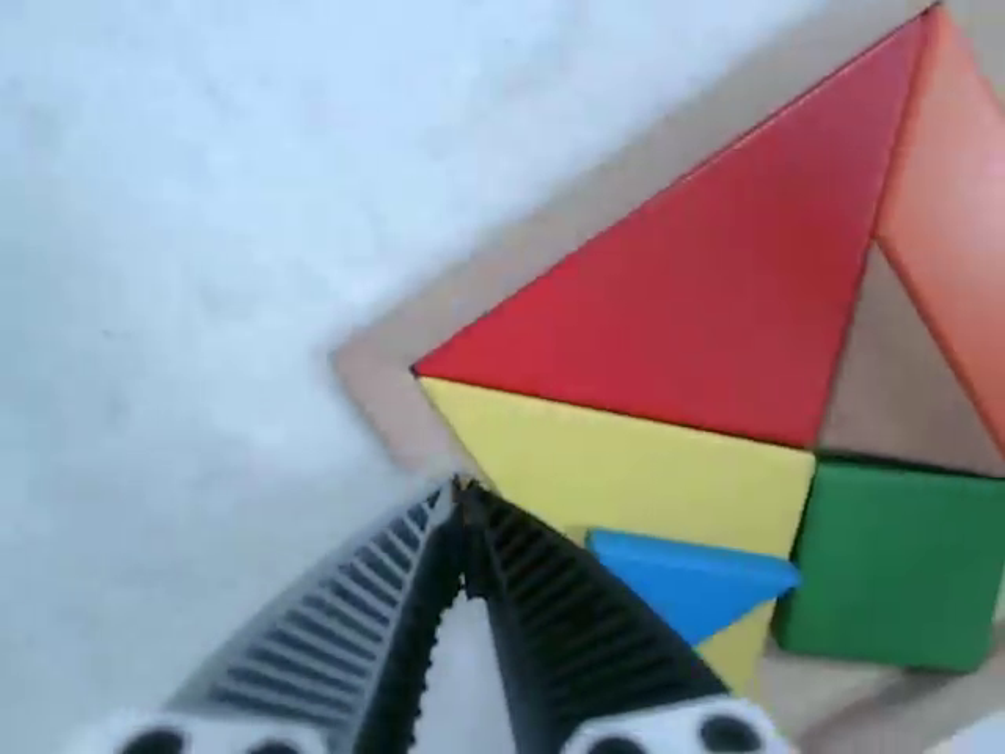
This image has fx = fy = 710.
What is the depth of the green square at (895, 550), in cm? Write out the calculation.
True size ≈ 3.4 cm
Opposite edges: (879, 661), (908, 464)
Size in the image = √((908 − 879)² + (661 − 464)²) = 199 px
Depth = focal length × true size ÷ size in the image = 710 × 3.4 ÷ 199 = 12.1 cm
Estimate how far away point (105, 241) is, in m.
0.113
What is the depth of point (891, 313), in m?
0.109
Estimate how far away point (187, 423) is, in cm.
11.9
